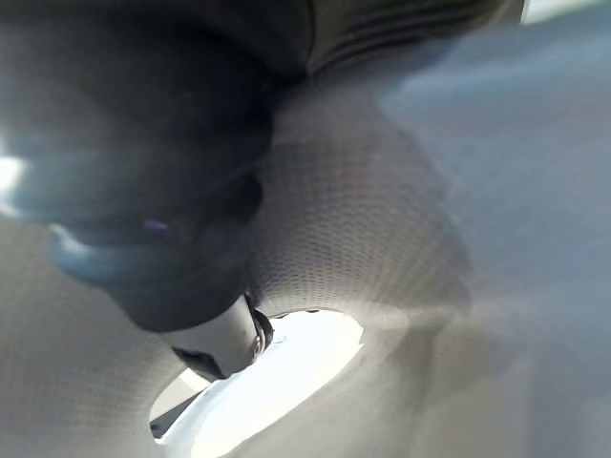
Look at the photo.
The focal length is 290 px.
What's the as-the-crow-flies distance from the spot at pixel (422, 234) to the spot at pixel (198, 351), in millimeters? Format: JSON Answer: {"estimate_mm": 59}
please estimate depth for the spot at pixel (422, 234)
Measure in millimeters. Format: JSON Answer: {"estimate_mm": 70}
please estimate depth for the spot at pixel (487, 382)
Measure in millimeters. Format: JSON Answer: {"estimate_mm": 81}
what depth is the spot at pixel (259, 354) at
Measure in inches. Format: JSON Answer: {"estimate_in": 3.0}
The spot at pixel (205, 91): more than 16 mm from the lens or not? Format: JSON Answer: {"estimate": true}
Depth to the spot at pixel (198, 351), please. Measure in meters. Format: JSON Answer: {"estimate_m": 0.063}
